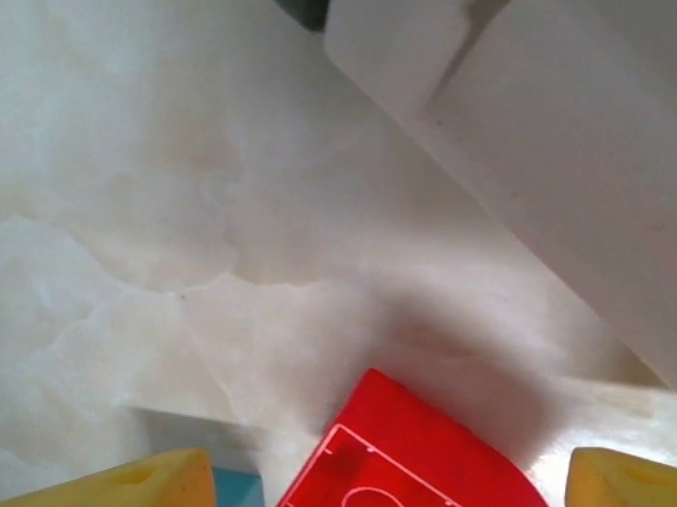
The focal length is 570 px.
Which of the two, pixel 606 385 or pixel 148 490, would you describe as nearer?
pixel 148 490

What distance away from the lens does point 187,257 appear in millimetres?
126

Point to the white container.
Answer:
[617,171]

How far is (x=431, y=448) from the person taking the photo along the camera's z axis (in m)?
0.105

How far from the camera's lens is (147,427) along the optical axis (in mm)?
147

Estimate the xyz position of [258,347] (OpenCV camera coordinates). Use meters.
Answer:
(-0.017, 0.021, 0.127)

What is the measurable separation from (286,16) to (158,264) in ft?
0.199

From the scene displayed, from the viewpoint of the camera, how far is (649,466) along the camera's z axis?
78mm

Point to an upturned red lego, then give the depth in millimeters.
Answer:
(459, 493), 97 millimeters

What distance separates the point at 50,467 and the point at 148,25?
126 mm

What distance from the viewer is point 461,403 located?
11.3 centimetres

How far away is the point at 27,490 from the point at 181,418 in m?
0.068

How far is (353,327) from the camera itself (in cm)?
11.7

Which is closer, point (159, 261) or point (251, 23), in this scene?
point (251, 23)

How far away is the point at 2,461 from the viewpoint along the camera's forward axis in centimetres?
17.2

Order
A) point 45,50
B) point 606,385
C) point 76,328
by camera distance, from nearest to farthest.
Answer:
point 606,385 < point 45,50 < point 76,328

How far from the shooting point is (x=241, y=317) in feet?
0.413

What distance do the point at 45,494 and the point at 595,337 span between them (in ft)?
0.295

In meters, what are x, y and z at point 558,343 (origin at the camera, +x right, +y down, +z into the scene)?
(0.041, 0.017, 0.102)
